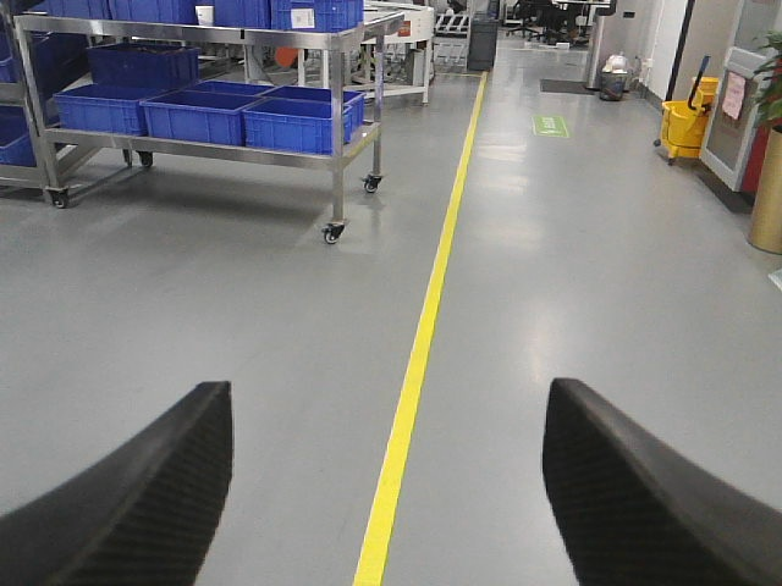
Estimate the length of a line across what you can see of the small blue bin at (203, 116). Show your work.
Physical size ~ 39.3 cm
Opposite edges: (145, 111), (242, 120)
Size in the image = sqrt((242 - 145)**2 + (120 - 111)**2) = 97 px
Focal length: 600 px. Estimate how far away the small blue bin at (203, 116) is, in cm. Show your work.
Distance from the camera = focal length * physical size / size in the image = 600 * 39.3 / 97 = 243.1 cm
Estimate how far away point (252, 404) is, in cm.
149.8
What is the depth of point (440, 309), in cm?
230.1
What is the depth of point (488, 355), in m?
2.035
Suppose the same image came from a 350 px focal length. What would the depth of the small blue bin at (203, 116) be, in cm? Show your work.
Distance from the camera = focal length * physical size / size in the image = 350 * 39.3 / 97 = 141.8 cm
